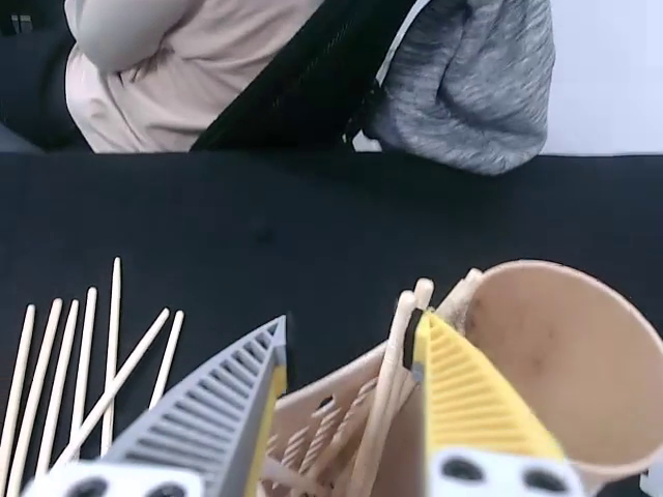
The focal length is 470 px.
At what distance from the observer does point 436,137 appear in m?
0.489

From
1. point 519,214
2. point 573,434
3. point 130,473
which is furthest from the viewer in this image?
point 519,214

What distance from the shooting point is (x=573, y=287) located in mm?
190

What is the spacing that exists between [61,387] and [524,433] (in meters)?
0.287

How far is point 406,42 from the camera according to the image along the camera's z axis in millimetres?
479

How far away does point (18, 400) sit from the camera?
28.0 centimetres

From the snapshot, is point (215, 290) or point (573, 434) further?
point (215, 290)

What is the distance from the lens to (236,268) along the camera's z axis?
1.190 ft

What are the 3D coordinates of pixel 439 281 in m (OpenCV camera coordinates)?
(0.098, 0.032, 0.387)

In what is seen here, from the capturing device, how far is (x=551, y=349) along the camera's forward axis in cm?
20.9

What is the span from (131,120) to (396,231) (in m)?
0.339

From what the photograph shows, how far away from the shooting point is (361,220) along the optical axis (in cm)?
41.2

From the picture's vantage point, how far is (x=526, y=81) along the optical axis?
466 mm

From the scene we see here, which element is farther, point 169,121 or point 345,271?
point 169,121

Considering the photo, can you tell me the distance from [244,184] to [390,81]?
201 mm

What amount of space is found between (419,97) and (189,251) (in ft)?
0.938

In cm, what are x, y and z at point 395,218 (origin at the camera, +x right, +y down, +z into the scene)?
(6.7, -2.1, 41.9)

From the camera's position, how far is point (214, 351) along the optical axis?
31.9 centimetres

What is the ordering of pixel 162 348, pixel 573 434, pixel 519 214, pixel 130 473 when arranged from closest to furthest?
1. pixel 130 473
2. pixel 573 434
3. pixel 162 348
4. pixel 519 214

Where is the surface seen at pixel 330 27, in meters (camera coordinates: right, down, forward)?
(0.009, -0.178, 0.392)

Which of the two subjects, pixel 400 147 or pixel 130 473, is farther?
pixel 400 147

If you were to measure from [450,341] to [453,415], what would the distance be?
0.084 ft

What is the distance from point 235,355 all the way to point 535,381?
0.164 m
